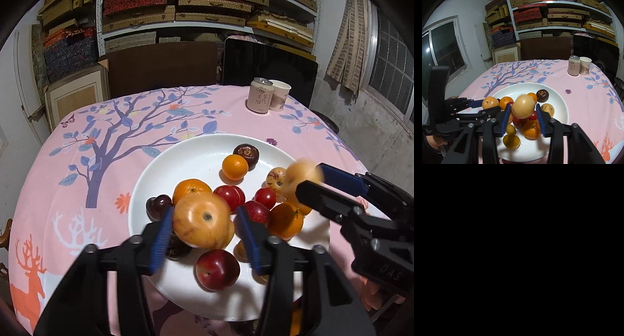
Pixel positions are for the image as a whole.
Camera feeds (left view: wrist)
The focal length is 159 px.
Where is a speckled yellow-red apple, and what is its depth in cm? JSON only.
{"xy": [275, 178], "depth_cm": 19.6}
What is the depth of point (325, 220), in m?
0.16
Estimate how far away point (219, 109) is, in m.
0.39
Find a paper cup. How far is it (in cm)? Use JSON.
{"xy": [280, 95], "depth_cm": 37.8}
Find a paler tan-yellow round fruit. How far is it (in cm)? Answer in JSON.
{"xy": [299, 176], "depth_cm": 10.9}
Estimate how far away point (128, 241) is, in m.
0.07
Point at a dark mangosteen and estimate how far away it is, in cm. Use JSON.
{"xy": [246, 153], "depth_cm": 23.7}
